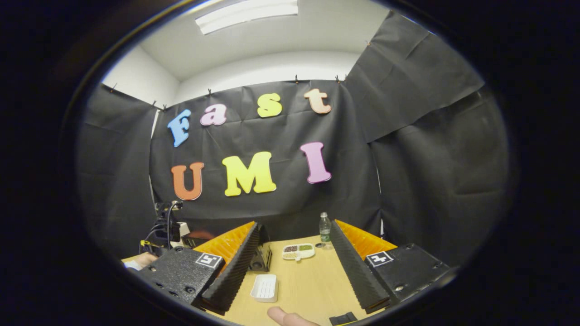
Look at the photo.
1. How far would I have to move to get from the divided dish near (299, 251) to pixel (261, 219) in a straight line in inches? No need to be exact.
Measured in 3D, the distance from the divided dish near (299, 251) to pixel (261, 219) is 14in.
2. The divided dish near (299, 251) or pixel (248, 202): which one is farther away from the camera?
As for the divided dish near (299, 251) and pixel (248, 202), the farther away is pixel (248, 202).
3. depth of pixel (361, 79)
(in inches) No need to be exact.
The z-distance from the camera to pixel (361, 79) is 31in.
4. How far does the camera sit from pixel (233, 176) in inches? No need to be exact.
From where the picture was taken, pixel (233, 176) is about 35in away.
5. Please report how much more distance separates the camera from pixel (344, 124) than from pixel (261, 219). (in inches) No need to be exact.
The difference in camera distance, pixel (344, 124) minus pixel (261, 219), is 6in.
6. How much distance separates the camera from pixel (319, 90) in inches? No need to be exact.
Pixel (319, 90) is at a depth of 40in.
